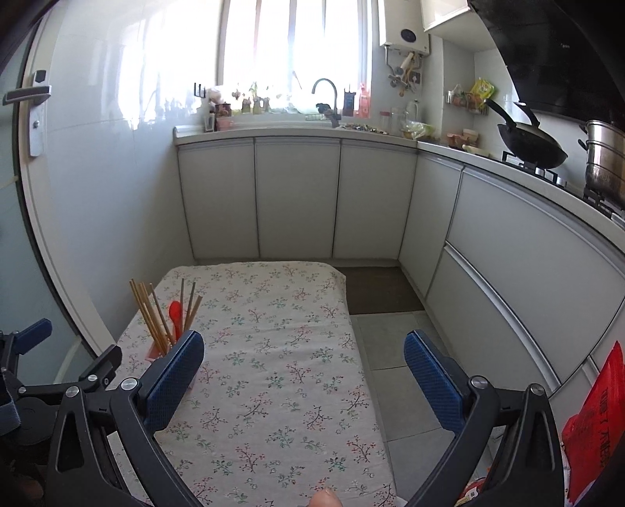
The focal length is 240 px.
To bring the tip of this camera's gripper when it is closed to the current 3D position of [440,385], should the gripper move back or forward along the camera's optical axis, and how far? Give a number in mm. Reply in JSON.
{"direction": "back", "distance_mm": 51}

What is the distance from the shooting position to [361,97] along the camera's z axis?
136.2 centimetres

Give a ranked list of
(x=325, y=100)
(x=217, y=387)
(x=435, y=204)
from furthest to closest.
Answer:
(x=325, y=100) → (x=435, y=204) → (x=217, y=387)

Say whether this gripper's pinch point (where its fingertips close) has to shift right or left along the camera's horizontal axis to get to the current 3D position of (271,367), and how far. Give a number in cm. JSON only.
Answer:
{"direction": "left", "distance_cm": 7.8}

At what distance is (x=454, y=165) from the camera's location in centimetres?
75.9

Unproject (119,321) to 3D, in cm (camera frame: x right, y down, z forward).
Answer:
(-64.3, 20.1, 63.0)

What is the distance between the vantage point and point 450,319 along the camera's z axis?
0.842 metres

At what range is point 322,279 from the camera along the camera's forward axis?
78.3 cm

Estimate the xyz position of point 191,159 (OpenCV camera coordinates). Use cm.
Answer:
(-57.2, -52.1, 102.6)

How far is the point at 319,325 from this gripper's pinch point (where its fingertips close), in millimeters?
506

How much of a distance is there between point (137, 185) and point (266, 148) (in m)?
0.604

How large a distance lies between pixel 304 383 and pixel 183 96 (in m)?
1.387

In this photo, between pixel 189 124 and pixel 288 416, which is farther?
pixel 189 124

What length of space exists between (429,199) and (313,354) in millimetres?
887

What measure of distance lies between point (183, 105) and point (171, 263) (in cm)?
85.1

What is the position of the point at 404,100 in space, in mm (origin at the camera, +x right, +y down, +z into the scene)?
(706, -1163, 1316)

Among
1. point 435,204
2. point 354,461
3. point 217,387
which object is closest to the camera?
point 354,461

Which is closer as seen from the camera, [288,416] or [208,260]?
[288,416]

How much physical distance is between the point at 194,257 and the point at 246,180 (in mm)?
572

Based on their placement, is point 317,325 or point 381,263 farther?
point 381,263

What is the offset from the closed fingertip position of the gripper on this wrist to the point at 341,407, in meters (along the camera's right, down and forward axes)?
(0.073, 0.255, 0.288)

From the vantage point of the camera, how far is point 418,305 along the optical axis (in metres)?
1.156

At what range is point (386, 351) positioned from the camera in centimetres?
91.5

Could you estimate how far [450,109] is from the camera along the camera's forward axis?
107.3cm

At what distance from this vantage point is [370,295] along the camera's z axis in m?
1.227

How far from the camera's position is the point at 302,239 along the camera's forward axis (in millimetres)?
1290

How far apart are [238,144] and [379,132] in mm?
754
